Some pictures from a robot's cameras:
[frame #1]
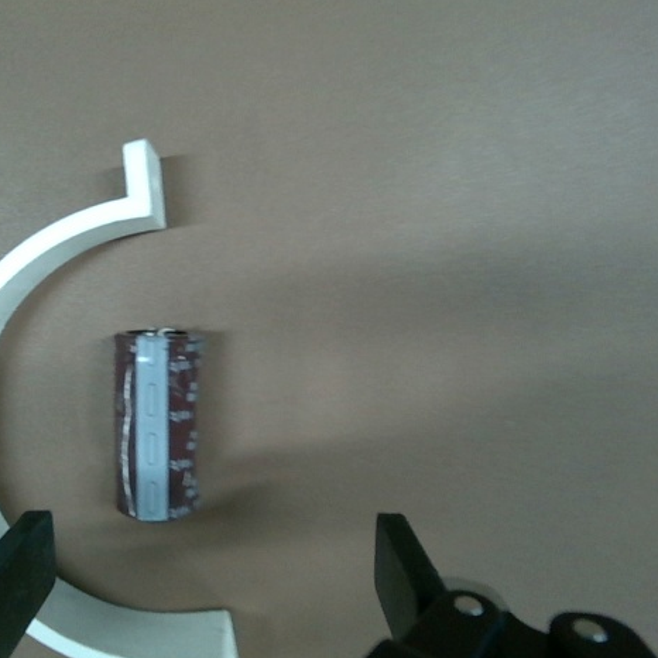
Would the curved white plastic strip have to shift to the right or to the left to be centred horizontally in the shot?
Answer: right
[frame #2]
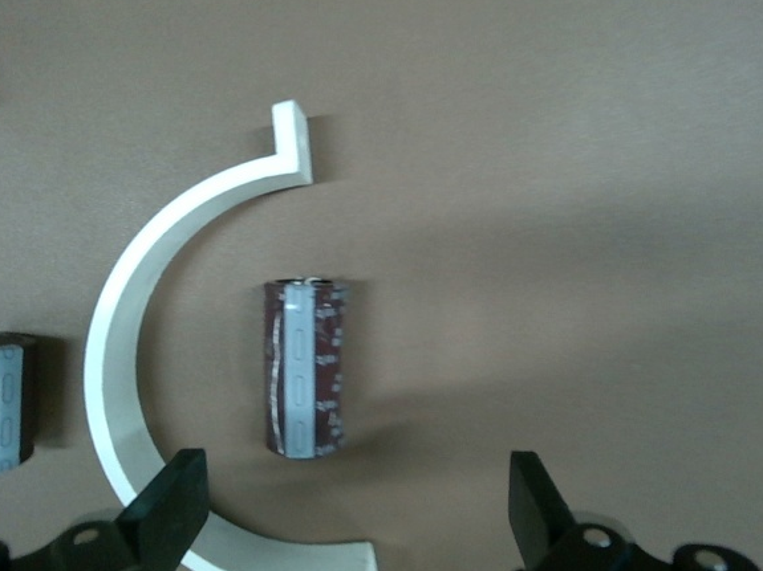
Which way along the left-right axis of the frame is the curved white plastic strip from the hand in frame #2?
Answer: left
